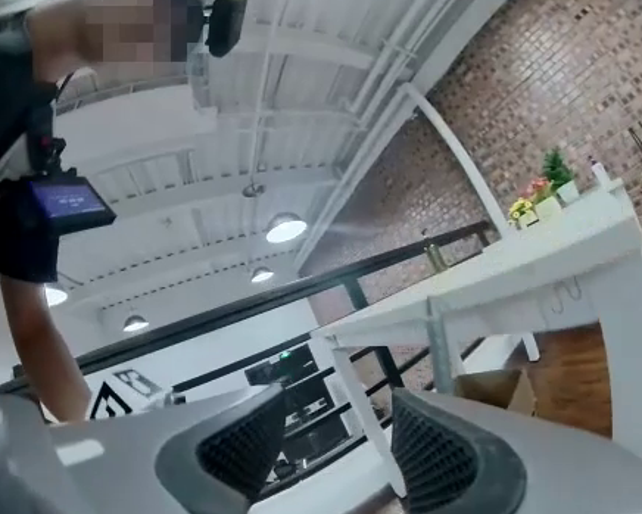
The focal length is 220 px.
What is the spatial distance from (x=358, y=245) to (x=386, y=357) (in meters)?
2.602

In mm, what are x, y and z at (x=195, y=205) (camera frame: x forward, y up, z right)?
(2535, 640, -1515)

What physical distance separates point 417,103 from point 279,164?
181.9cm

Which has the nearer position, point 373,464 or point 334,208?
point 373,464

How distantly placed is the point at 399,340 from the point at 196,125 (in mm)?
2112

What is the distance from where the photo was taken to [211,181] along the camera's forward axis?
2620 millimetres

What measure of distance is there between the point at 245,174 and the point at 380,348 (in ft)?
8.899

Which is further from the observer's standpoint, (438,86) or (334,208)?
(334,208)

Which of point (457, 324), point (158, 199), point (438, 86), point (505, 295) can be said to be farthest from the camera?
point (158, 199)

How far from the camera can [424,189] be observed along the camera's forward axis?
7.055 feet

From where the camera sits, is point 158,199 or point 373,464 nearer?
point 373,464

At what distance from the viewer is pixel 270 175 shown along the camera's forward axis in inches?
114.95

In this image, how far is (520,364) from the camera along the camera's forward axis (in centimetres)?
90.4

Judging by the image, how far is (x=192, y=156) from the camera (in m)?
2.202

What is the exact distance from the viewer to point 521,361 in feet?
3.032

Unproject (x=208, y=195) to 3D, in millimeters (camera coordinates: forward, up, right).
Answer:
(2559, 759, -1354)

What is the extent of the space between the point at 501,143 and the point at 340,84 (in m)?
1.622

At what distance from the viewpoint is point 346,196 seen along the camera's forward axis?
3.348 meters

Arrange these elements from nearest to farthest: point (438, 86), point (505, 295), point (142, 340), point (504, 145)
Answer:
point (505, 295)
point (142, 340)
point (504, 145)
point (438, 86)

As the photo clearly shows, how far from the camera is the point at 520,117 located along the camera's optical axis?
1169mm

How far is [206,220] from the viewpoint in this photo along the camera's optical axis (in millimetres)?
3349

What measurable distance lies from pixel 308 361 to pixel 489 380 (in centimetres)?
544.1

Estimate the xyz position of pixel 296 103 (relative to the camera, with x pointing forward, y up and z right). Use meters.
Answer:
(2.108, 1.579, -0.269)
